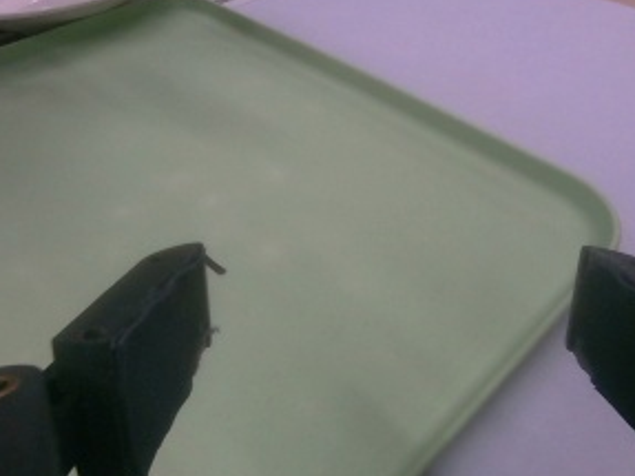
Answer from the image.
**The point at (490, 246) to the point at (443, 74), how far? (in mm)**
147 millimetres

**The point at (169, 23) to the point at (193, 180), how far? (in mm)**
188 millimetres

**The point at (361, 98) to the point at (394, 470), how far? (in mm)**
212 millimetres

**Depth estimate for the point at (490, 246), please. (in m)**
0.212 metres

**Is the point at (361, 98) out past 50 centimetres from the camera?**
no

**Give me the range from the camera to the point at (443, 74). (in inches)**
12.1 inches

